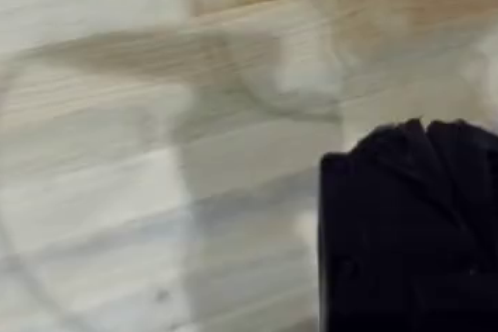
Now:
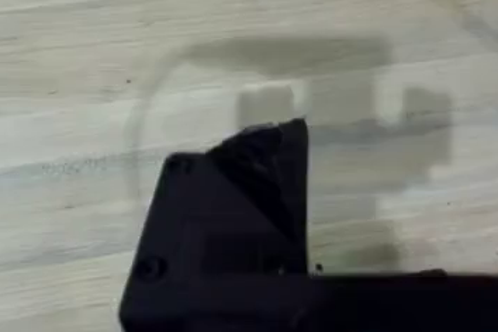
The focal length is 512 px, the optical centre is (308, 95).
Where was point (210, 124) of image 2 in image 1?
[83, 215]
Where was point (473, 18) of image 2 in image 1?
[380, 50]
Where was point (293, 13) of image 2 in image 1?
[174, 65]
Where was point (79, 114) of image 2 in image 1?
out of view
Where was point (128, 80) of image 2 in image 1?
out of view
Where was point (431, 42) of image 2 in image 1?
[338, 81]
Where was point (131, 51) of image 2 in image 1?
out of view
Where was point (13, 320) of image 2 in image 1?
out of view
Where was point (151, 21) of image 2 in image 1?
out of view
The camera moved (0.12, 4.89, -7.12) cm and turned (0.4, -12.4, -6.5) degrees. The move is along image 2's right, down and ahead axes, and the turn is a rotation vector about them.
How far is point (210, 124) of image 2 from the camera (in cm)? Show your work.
Match in image 1: (83, 215)
Lens distortion: small
With the camera's turn undone = (83, 215) rotated by (-0.4, 12.4, 6.5) degrees = (194, 192)
Shift in y = 192 - 124 = 68 px
Pixels from centre = 192 - 95 = 97 px
Depth = (focal length × move down - pixels from centre × move ahead) / shift = (512 × 4.89 - 97 × (-7.12)) / 68 = (2503.68 - (-690.64)) / 68 = 3194.32 / 68 = 47.0 cm
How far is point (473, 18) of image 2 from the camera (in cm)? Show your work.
Match in image 1: (380, 50)
Lens distortion: small
With the camera's turn undone = (380, 50) rotated by (-0.4, 12.4, 6.5) degrees = (503, 67)
Shift in y = 67 - 18 = 49 px
Pixels from centre = 67 - 95 = -28 px
Depth = (focal length × move down - pixels from centre × move ahead) / shift = (512 × 4.89 - (-28) × (-7.12)) / 49 = (2503.68 - 199.36) / 49 = 2304.32 / 49 = 47.0 cm
